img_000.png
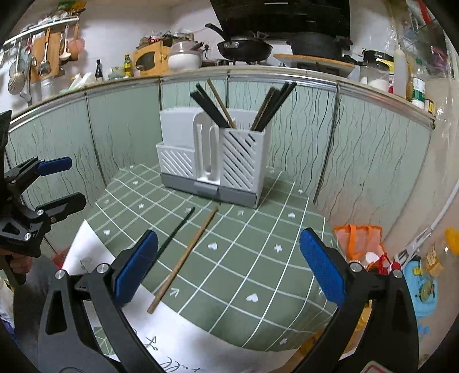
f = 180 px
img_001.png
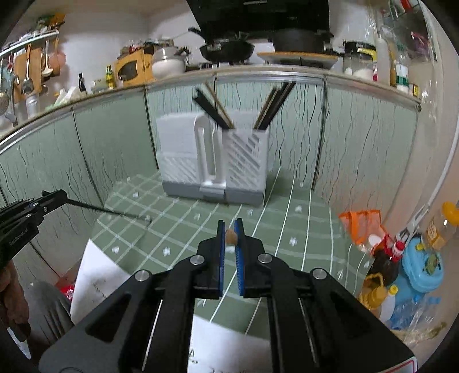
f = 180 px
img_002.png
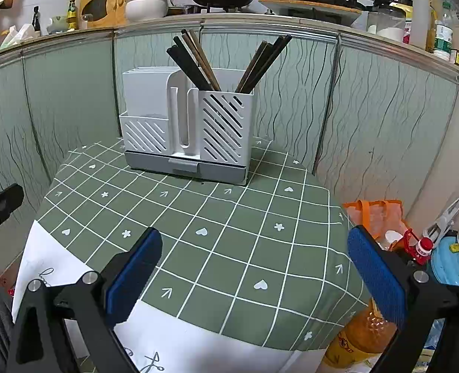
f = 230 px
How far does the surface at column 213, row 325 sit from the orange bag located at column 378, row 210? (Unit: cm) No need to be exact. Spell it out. sixty-four centimetres
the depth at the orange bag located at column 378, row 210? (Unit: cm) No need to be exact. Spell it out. sixty-two centimetres
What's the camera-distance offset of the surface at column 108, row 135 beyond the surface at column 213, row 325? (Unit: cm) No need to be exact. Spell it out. seventy-seven centimetres
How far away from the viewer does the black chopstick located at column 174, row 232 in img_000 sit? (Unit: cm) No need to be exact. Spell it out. thirty centimetres
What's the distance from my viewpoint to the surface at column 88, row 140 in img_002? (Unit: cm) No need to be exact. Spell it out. eighty-six centimetres
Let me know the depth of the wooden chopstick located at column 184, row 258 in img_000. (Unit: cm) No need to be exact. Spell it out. twenty-five centimetres
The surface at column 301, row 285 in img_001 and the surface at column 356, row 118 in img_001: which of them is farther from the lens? the surface at column 356, row 118 in img_001
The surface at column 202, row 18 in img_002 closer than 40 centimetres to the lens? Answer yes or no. no
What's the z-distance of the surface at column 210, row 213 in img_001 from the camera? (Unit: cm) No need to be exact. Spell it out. thirty-six centimetres
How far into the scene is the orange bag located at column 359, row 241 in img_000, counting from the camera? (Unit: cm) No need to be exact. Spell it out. fifty centimetres
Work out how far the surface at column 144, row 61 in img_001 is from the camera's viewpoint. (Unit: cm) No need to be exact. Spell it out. ninety-one centimetres
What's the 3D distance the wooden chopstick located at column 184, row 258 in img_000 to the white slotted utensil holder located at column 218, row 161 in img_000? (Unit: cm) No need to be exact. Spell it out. nineteen centimetres
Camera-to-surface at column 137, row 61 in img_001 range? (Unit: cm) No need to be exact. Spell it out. ninety-one centimetres
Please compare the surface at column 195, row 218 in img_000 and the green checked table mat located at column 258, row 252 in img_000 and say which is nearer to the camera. the green checked table mat located at column 258, row 252 in img_000
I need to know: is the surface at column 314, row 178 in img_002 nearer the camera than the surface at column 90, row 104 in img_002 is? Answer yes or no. yes
